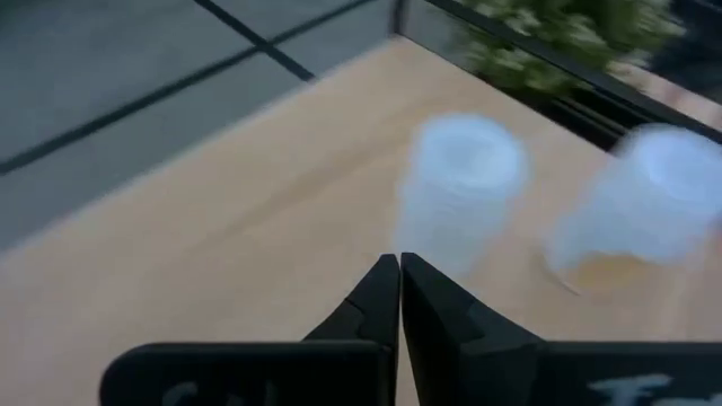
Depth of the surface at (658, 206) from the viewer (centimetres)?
Roughly 10.4 centimetres.
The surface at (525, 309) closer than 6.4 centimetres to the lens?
nope
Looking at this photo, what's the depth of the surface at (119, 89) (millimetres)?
1549 millimetres or so.
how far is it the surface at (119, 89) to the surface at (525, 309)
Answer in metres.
Straight line: 1.878 metres.
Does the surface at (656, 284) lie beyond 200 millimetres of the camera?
nope
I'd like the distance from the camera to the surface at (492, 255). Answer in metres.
Its depth is about 0.148 metres.
